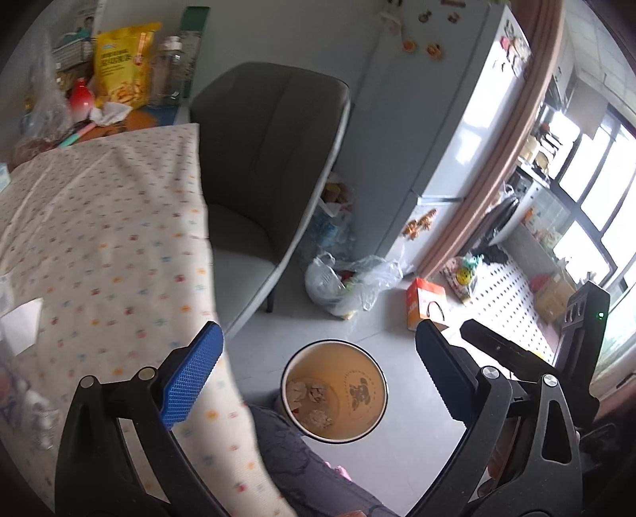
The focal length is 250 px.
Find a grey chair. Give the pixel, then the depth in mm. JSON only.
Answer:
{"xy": [270, 166], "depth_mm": 625}

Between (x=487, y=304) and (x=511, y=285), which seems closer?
(x=487, y=304)

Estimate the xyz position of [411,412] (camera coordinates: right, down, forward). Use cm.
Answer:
(40.0, 67.5, 83.2)

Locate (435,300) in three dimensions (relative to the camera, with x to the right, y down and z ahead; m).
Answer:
(0.616, 0.237, 1.165)

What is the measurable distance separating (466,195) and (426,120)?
500 millimetres

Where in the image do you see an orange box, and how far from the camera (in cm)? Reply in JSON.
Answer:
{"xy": [428, 304], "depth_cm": 112.7}

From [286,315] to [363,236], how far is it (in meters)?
0.506

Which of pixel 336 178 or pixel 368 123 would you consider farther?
pixel 336 178

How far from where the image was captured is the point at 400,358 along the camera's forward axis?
1.012 metres

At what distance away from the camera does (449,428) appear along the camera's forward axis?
792mm

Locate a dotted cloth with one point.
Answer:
(104, 238)

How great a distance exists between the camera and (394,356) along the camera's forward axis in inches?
39.86

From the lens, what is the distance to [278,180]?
62.2cm

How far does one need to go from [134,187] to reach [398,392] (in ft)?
3.633

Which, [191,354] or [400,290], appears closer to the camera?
[191,354]

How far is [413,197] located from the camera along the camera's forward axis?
864mm

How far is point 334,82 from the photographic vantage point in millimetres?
506

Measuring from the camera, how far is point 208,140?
1.991 ft

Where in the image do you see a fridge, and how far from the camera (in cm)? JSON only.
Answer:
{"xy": [437, 119], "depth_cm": 67.9}

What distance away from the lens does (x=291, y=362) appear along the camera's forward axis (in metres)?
0.484

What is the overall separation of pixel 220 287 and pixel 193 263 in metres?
0.345

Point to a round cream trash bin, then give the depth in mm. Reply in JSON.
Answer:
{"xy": [374, 373], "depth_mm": 526}
